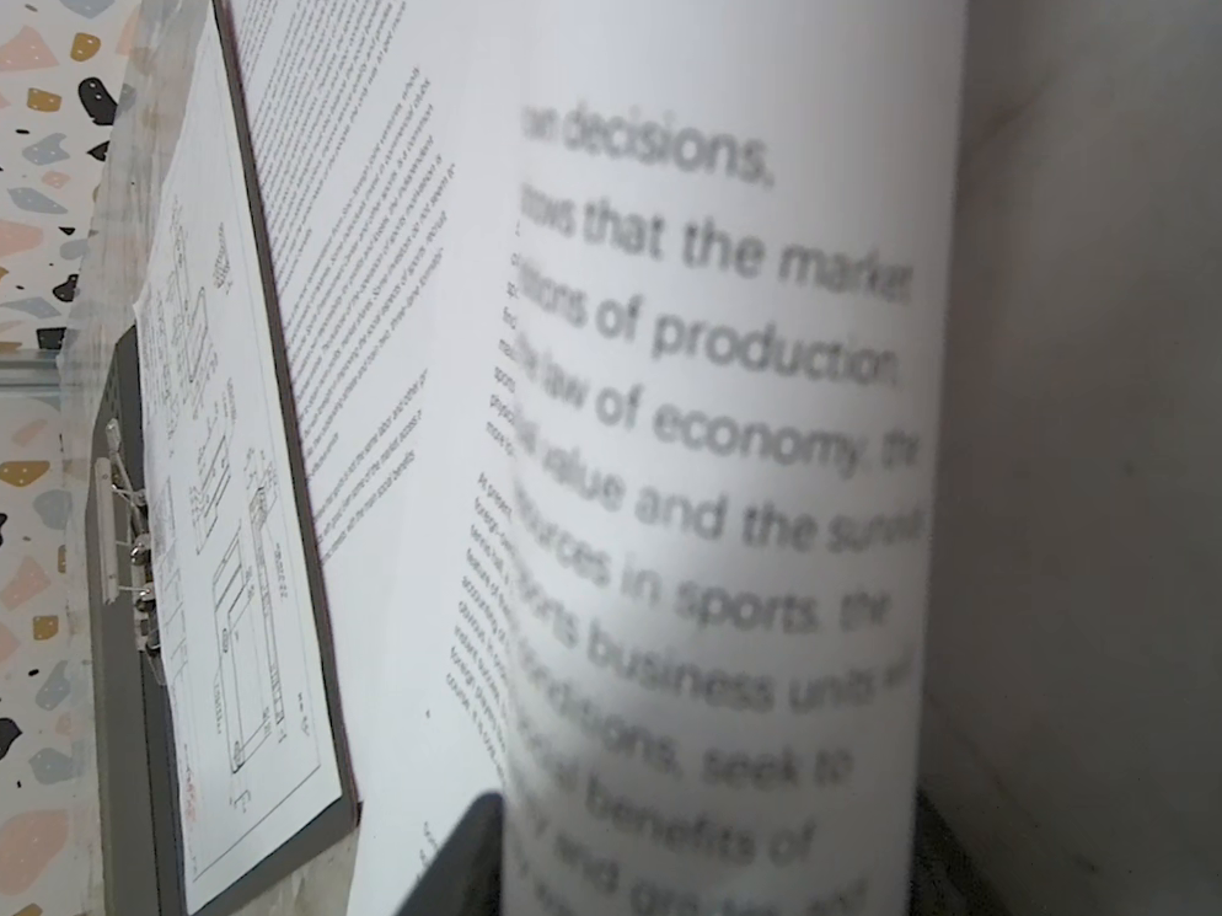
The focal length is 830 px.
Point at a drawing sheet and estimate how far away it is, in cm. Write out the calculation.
Pixel: (229, 556)
Edges: (191, 80), (264, 860)
Size in pixels = √((264 - 191)² + (860 - 80)²) = 783 px
Physical size ≈ 30.6 cm
Depth = focal length · physical size / size in pixels = 830 · 30.6 / 783 = 32.4 cm
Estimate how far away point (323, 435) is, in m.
0.242
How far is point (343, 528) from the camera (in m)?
0.230
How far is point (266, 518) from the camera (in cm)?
28.0
